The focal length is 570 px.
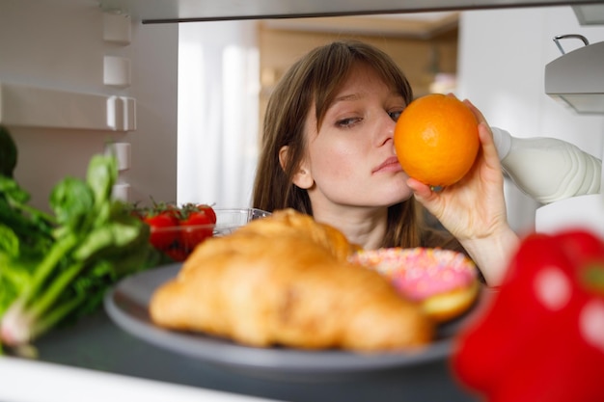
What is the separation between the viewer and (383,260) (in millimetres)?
516

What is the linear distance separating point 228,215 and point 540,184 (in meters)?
0.61

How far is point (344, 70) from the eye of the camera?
1.29m

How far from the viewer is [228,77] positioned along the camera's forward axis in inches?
147

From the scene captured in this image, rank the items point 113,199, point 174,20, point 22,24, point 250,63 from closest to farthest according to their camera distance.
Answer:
point 113,199 < point 22,24 < point 174,20 < point 250,63

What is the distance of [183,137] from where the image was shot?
372cm

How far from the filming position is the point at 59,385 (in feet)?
1.31

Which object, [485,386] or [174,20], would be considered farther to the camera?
[174,20]

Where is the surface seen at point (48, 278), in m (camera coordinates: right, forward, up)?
(-0.21, 0.48, -0.06)

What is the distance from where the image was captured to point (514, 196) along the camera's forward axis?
3213 mm

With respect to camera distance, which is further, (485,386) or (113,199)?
(113,199)

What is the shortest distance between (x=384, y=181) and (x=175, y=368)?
2.60 feet

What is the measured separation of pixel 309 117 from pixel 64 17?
2.15ft

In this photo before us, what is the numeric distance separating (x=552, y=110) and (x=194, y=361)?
112 inches

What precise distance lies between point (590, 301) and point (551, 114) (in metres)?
2.87

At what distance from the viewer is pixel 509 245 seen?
111 centimetres

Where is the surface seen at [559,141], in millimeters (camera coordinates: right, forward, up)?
(524, 1169, 122)

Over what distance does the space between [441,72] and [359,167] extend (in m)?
3.55

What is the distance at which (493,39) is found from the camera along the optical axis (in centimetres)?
341

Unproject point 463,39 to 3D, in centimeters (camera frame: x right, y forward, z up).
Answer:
(107, 379, 107)

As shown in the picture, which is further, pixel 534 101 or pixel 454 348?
pixel 534 101

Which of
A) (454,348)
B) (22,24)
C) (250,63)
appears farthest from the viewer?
(250,63)

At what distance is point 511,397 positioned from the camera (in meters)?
0.29
